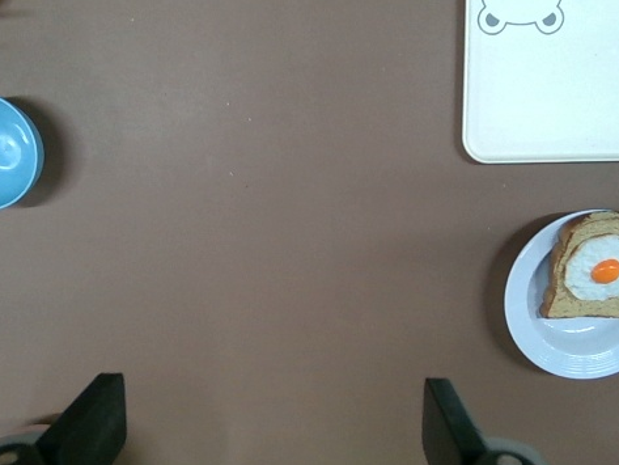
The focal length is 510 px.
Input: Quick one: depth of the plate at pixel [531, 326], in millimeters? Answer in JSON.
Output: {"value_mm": 652}
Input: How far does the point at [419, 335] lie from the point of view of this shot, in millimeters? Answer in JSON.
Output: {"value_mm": 675}
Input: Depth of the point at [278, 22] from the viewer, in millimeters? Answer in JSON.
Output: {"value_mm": 597}
